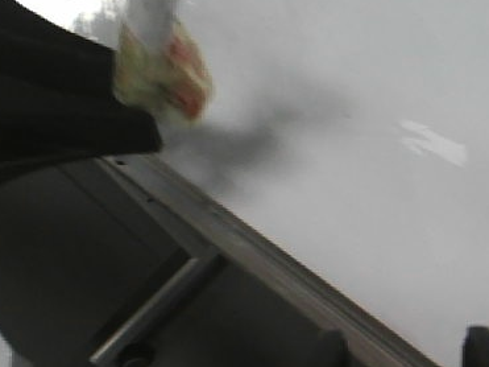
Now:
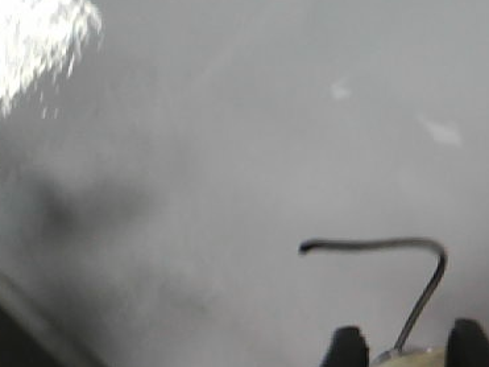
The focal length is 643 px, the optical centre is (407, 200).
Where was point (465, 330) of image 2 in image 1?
on the gripper
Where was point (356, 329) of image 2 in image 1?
on the gripper
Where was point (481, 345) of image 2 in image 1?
on the gripper
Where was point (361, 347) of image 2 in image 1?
on the gripper
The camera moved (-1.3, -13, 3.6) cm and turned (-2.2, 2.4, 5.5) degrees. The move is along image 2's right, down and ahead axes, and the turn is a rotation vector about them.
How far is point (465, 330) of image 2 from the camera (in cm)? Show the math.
Same point in image 1: it moves with the camera, so can't triangulate
Depth ~ 10.9 cm
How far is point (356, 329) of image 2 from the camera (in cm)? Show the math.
Same point in image 1: it moves with the camera, so can't triangulate
Depth ~ 11.3 cm
